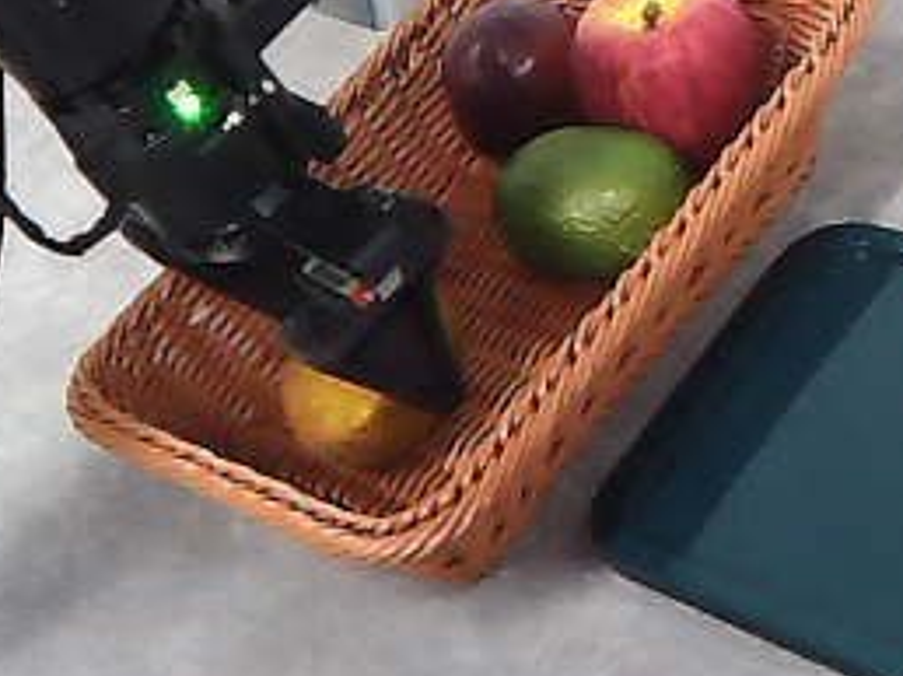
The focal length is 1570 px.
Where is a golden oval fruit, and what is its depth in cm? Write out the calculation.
Position in the image: (348, 418)
Edge pixels: (282, 401), (409, 451)
Size in the image = sqrt((409 - 282)**2 + (451 - 401)**2) = 136 px
Actual size ~ 4.8 cm
Distance = focal length * actual size / size in the image = 1570 * 4.8 / 136 = 55.4 cm
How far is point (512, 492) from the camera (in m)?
0.51
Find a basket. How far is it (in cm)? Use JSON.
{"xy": [491, 506], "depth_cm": 49.1}
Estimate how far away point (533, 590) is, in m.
0.52
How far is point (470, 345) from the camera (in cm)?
58.6
